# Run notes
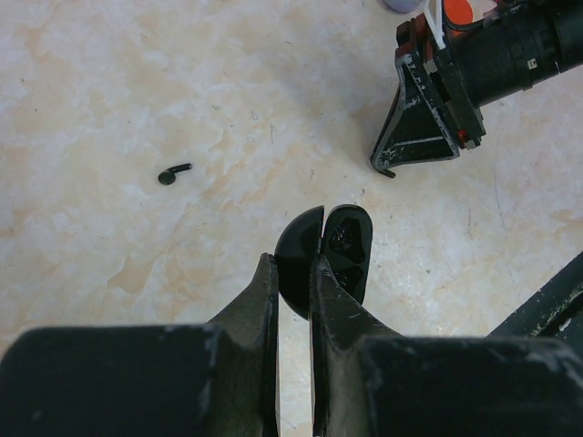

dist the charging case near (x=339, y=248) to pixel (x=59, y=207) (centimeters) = 28.2
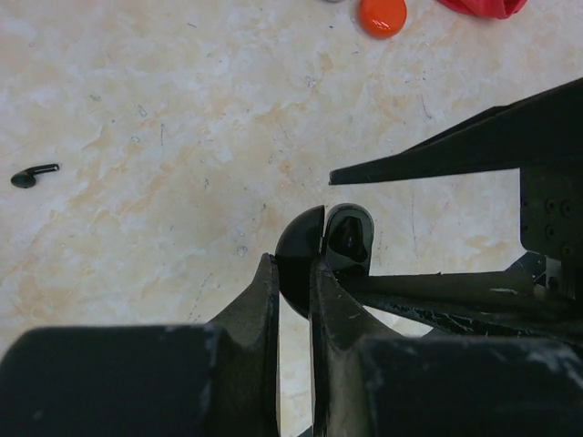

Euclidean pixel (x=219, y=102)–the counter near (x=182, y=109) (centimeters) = 3.2
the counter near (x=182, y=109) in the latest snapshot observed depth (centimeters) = 30.8
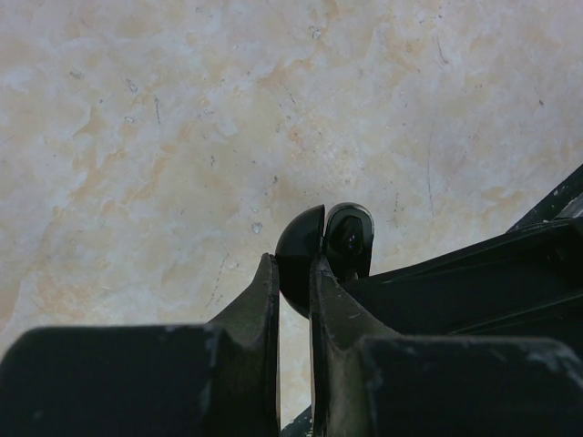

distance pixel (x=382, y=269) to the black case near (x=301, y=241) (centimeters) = 21.6
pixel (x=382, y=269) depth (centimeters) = 33.5
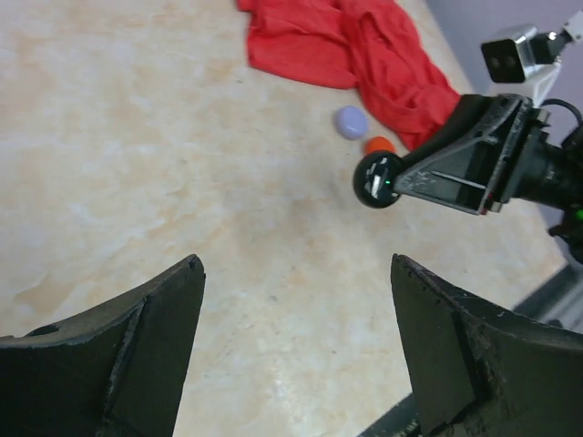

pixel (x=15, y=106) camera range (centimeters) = 32.5
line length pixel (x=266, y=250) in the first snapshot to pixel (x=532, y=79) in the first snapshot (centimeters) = 24.6
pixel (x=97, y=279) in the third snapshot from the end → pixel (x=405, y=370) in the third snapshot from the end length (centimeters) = 30.4
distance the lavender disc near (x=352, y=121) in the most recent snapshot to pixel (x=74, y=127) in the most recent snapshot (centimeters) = 33.4
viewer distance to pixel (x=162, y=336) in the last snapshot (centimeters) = 10.2
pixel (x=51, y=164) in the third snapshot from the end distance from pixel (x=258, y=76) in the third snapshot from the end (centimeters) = 18.7
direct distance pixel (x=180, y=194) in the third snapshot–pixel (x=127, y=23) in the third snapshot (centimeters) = 13.3
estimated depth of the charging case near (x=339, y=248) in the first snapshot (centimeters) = 15.0
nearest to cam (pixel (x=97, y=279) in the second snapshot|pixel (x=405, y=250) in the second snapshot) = pixel (x=97, y=279) in the second snapshot
